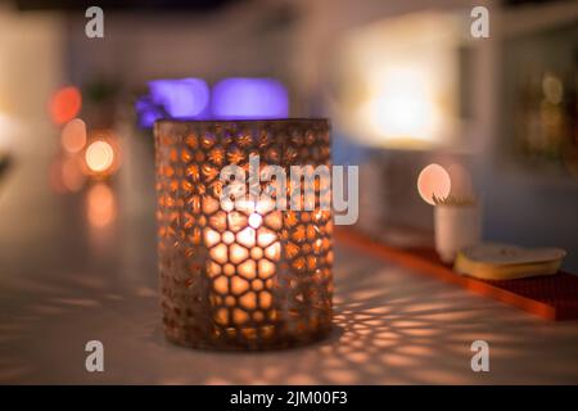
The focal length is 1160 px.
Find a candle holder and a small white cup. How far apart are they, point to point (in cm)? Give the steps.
Candle holder: pixel (242, 240), depth ≈ 63.0 cm
Small white cup: pixel (456, 229), depth ≈ 76.3 cm
Offset in the image plane ≈ 13.6 cm
Depth offset = 76.3 - 63.0 = 13.3 cm
Total distance = √(offset in the image plane² + depth offset²) = √(13.6² + 13.3²) = 19.0 cm
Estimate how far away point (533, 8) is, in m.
1.00
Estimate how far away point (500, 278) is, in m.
0.72
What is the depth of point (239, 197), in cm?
62.8
